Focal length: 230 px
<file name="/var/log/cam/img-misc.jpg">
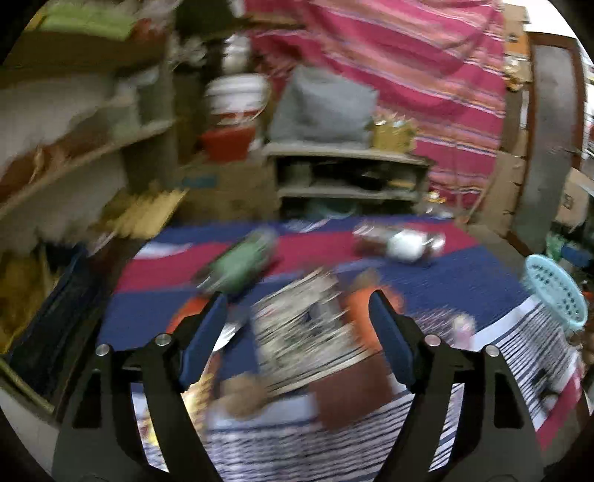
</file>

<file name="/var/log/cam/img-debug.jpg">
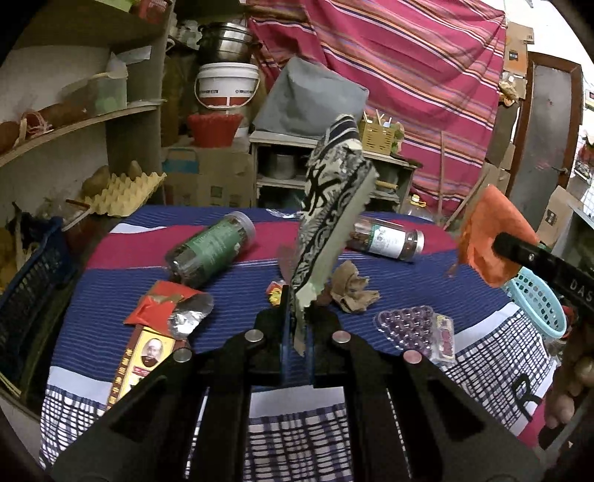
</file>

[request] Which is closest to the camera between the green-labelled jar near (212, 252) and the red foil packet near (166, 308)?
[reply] red foil packet
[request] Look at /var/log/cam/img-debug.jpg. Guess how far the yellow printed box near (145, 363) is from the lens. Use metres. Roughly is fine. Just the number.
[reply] 0.15
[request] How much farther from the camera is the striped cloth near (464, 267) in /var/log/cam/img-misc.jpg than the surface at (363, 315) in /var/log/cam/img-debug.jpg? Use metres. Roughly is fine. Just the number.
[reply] 0.08
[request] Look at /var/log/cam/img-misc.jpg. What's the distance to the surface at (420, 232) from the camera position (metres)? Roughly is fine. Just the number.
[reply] 0.35
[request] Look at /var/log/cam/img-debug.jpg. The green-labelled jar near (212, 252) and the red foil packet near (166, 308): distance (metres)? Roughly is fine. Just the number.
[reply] 0.10
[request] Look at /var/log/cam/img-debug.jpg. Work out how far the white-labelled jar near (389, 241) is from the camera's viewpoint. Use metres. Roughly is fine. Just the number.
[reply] 0.35
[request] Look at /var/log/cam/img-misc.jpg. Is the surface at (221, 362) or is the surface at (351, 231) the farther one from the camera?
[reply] surface at (351, 231)
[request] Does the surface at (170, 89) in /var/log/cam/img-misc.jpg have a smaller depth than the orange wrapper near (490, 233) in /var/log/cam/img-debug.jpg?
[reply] No
